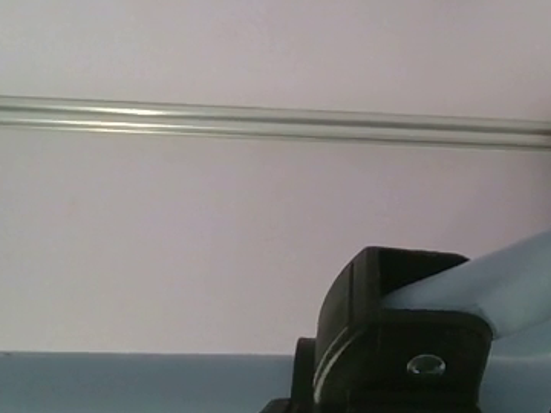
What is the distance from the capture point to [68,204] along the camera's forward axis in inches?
32.75

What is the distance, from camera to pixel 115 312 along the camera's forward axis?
30.86 inches

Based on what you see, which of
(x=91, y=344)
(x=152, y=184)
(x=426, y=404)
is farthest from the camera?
(x=152, y=184)

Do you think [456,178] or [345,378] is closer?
[345,378]

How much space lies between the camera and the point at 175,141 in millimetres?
850

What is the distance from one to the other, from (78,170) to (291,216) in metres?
0.256

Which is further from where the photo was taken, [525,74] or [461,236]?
[461,236]

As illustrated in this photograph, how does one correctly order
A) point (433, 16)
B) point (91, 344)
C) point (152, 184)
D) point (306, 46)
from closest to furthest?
point (433, 16) → point (306, 46) → point (91, 344) → point (152, 184)

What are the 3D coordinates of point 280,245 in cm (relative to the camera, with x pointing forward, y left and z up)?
(79.5, -1.0, -4.6)

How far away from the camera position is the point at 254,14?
0.646 metres

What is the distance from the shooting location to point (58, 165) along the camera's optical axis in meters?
0.849

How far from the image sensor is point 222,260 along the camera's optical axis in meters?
0.794

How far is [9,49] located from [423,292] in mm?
737

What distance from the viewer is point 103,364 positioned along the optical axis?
121 mm

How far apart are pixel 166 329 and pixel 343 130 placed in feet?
1.023

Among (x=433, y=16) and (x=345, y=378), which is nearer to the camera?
(x=345, y=378)

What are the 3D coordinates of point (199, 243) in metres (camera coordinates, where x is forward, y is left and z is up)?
(0.803, 0.083, -0.044)

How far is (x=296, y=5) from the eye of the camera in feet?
2.049

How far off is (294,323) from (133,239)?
0.210 meters

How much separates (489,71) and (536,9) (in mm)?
116

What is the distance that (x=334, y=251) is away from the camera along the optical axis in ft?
2.585

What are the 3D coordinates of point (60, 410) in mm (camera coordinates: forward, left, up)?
(117, 34, -33)

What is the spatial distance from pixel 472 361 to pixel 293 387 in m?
0.032
